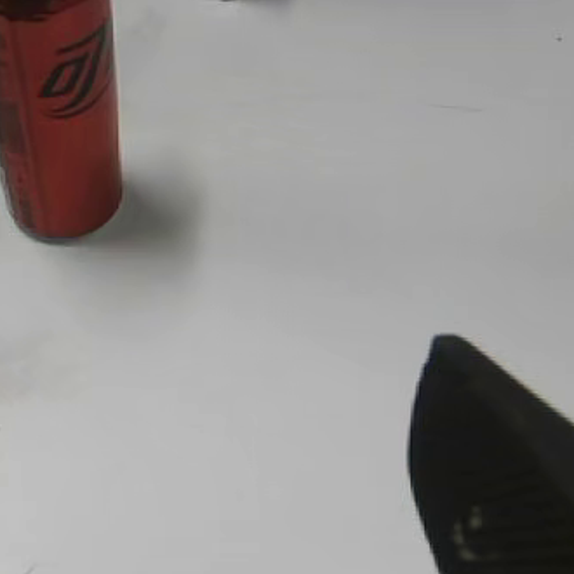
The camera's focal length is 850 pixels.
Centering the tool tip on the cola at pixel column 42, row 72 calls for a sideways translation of 5 cm left.
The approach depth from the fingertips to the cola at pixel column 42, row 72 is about 20 cm.
